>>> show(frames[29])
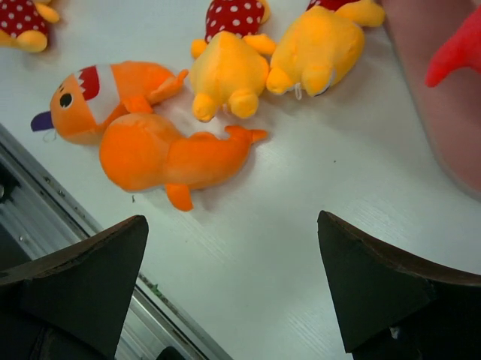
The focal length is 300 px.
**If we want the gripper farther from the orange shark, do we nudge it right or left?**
right

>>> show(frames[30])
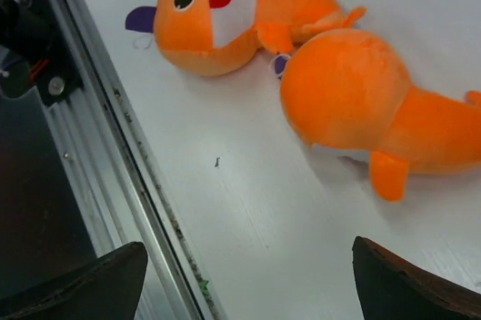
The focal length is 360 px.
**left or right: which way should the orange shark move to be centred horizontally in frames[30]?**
left

